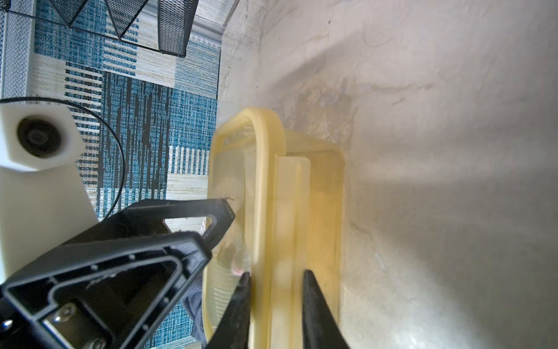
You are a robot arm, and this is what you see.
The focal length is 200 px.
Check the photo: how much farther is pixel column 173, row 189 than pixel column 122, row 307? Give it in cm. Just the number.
43.3
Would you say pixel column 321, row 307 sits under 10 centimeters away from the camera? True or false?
True.
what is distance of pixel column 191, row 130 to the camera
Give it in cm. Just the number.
55.5
